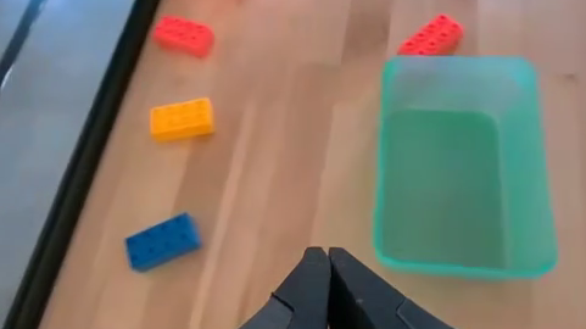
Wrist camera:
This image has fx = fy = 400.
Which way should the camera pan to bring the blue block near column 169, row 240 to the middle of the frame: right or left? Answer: Left.
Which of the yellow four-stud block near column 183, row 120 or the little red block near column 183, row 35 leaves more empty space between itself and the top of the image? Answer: The yellow four-stud block.
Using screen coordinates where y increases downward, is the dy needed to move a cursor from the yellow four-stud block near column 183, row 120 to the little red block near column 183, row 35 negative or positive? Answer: Negative.
